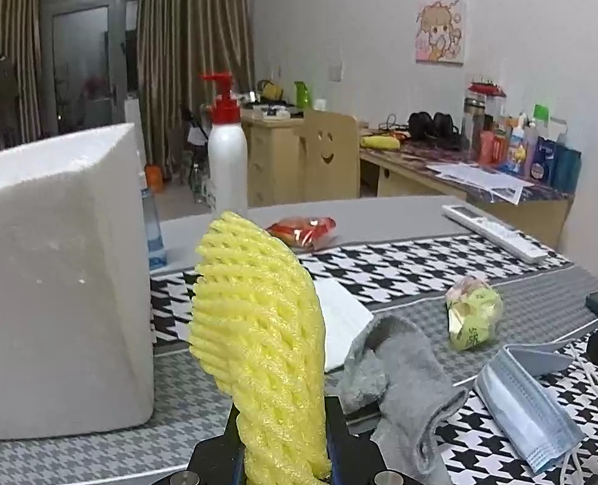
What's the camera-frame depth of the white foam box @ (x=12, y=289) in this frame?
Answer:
Approx. 0.14 metres.
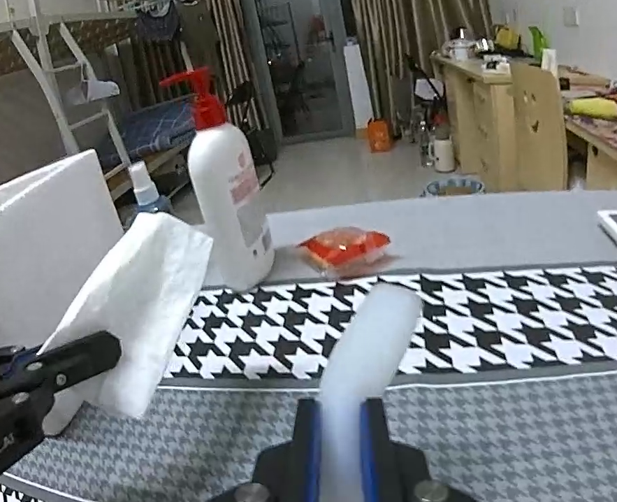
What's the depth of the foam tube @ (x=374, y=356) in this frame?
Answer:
Approx. 0.13 metres.
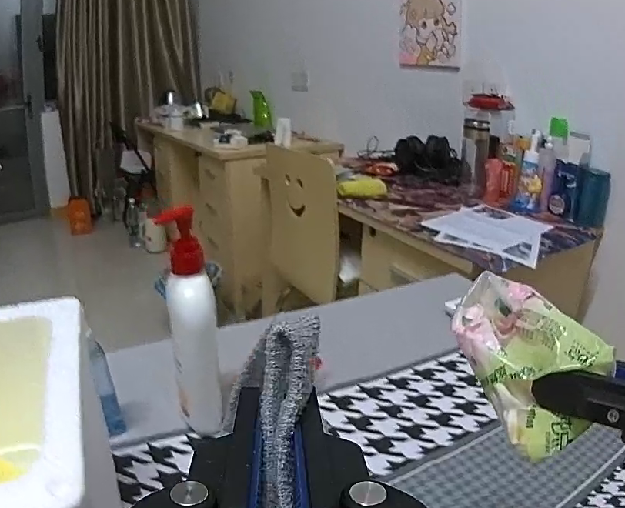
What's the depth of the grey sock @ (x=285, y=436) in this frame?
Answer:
Approx. 0.10 metres.
